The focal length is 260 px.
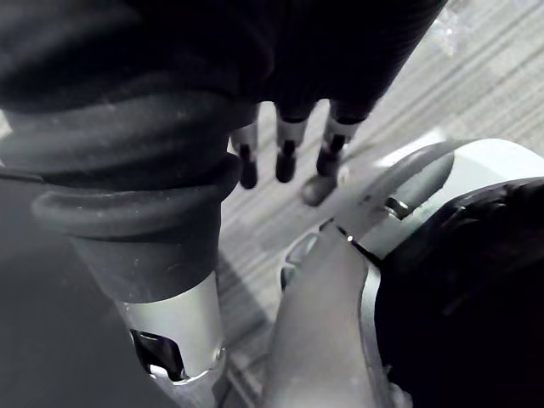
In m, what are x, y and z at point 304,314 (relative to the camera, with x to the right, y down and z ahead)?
(0.010, 0.026, 0.065)

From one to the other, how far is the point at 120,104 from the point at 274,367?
2.40 inches

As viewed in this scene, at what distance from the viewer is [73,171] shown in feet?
0.142

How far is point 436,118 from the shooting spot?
48.1 cm

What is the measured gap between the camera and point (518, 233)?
0.100 meters

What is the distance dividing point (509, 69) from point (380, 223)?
0.573 meters

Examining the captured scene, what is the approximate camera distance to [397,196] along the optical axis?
100mm

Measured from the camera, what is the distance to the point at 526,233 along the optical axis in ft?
0.323

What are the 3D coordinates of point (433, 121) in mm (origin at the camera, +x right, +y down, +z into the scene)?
(316, -172, 483)

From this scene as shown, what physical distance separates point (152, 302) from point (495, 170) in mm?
132

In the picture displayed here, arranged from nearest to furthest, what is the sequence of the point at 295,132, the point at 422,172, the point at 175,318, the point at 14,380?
the point at 175,318 → the point at 422,172 → the point at 295,132 → the point at 14,380

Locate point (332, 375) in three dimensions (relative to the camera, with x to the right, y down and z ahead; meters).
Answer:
(0.013, 0.031, 0.048)

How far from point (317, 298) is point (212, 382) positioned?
43 mm

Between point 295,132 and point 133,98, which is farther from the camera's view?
point 295,132

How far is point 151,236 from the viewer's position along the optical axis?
0.051 m

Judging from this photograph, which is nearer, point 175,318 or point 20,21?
point 20,21

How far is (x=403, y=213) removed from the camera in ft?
0.328

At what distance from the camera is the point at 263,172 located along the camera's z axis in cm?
58.2

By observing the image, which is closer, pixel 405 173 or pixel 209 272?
pixel 209 272

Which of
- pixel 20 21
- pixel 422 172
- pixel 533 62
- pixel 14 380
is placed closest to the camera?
pixel 20 21

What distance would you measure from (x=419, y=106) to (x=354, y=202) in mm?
492

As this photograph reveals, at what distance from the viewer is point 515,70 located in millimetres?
440

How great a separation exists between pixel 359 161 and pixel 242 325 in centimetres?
46.0
